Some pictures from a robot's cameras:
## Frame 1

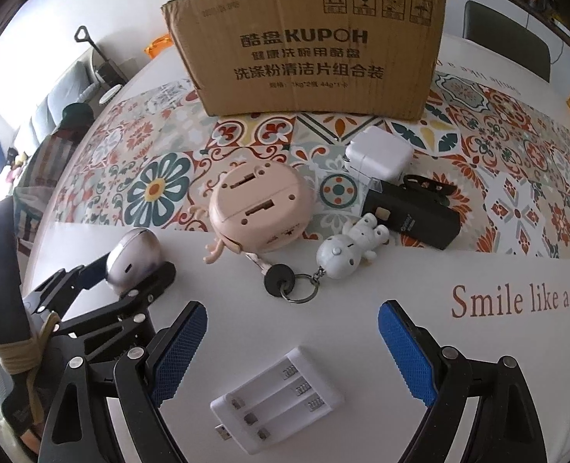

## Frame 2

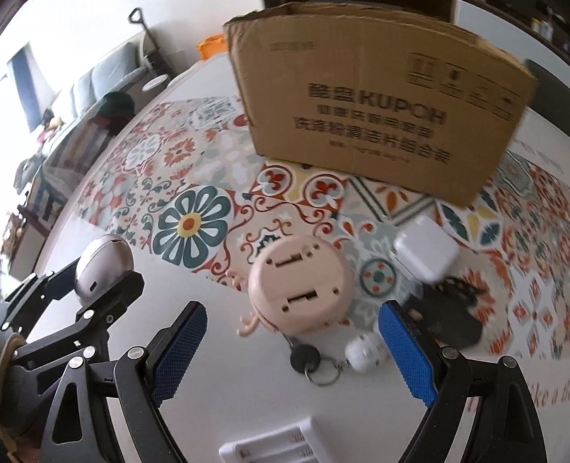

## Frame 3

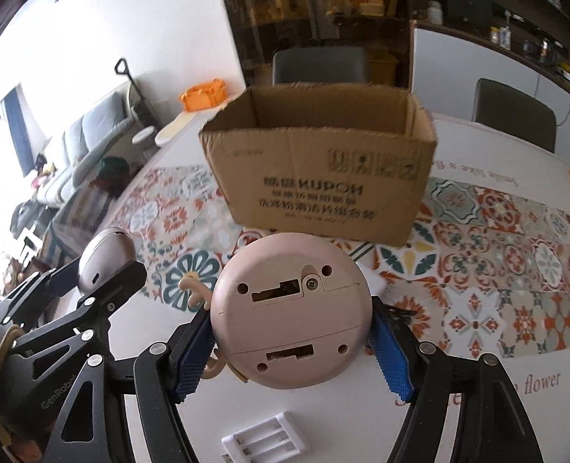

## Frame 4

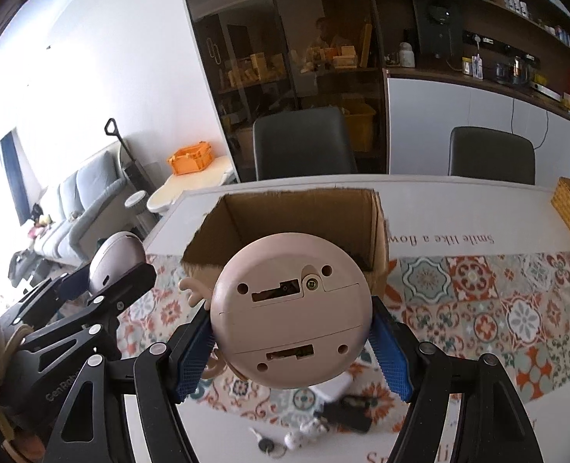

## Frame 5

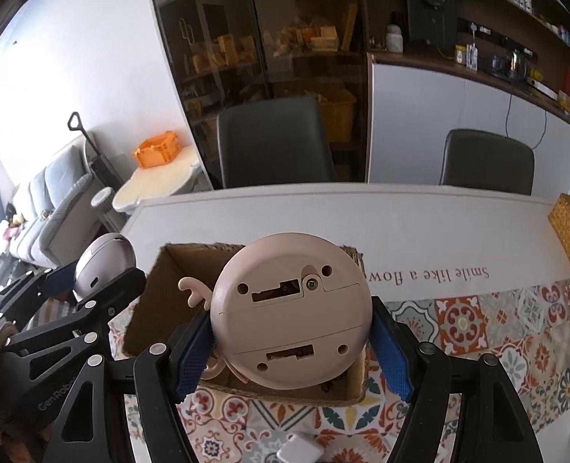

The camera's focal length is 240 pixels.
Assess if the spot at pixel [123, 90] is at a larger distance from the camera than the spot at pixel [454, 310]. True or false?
True.
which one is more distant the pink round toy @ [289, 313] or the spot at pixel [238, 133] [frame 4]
The spot at pixel [238, 133].
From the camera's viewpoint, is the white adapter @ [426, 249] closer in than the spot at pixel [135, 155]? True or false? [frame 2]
True.
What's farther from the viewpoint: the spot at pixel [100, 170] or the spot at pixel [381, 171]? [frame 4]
The spot at pixel [100, 170].
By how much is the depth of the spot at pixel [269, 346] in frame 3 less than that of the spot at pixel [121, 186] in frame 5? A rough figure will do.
1484 millimetres.
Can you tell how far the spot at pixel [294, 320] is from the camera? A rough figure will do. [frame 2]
Approx. 136 millimetres.
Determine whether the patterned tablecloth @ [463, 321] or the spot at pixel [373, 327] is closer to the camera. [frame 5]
The spot at pixel [373, 327].
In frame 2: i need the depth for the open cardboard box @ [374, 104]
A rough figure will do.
Approx. 148 millimetres.
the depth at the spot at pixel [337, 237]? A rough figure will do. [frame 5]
Approx. 435 millimetres.
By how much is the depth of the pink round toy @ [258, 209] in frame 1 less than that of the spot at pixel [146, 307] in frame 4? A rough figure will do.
272 millimetres.
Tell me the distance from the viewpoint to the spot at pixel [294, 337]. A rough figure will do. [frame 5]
Approx. 86 millimetres.
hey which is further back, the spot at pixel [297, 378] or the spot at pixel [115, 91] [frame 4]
The spot at pixel [115, 91].
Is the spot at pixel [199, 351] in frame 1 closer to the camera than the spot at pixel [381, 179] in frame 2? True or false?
True.
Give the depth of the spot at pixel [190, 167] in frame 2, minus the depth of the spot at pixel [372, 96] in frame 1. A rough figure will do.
87 millimetres.
